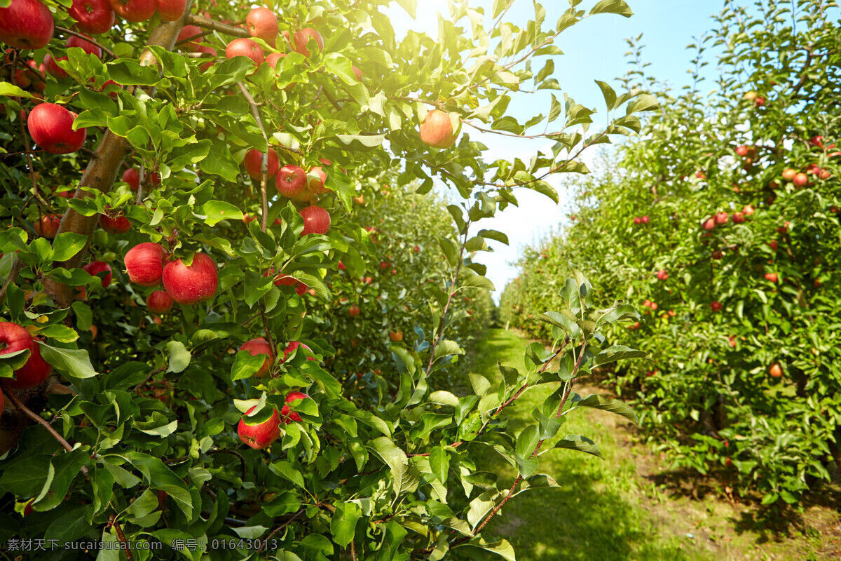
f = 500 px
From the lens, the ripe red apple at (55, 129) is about 68.8 cm away.
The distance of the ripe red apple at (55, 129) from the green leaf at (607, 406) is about 82.6 cm.
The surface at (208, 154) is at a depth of 65.5 cm.
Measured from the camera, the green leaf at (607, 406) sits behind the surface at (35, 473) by 11.8 cm.
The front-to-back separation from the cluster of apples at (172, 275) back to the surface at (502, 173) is 18.7 cm.
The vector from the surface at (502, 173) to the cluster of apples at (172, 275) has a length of 50.6 cm.
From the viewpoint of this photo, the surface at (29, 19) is 60.9 cm away.
